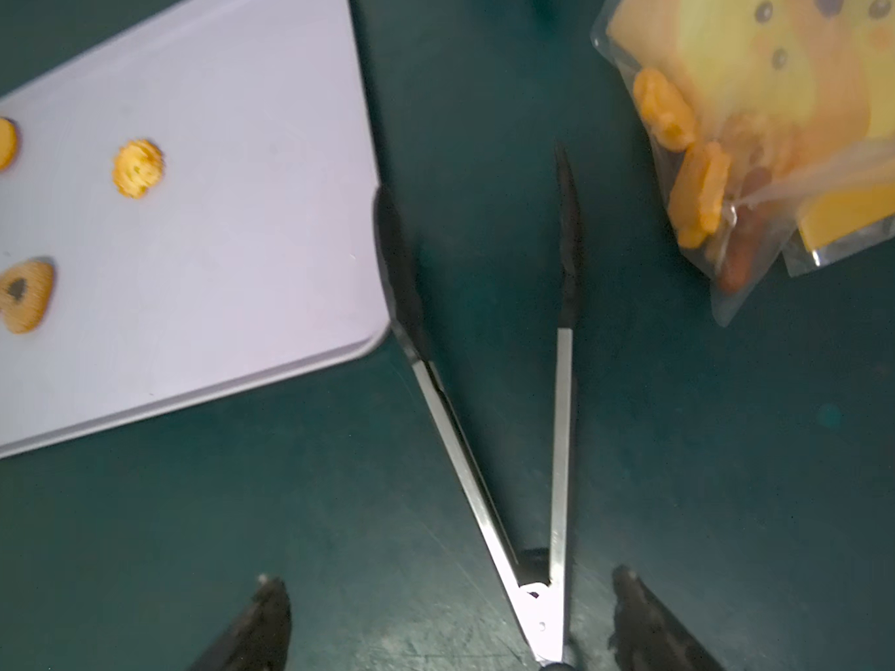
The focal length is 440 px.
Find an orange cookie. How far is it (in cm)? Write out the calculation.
Position in the image: (137, 167)
Opposite edges: (116, 186), (158, 149)
Size in the image = √((158 - 116)² + (186 - 149)²) = 56 px
Real size ≈ 4.3 cm
Distance from the camera = focal length · real size / size in the image = 440 · 4.3 / 56 = 33.8 cm
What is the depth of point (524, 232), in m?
0.25
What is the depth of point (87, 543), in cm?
30.6
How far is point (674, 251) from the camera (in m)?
0.23
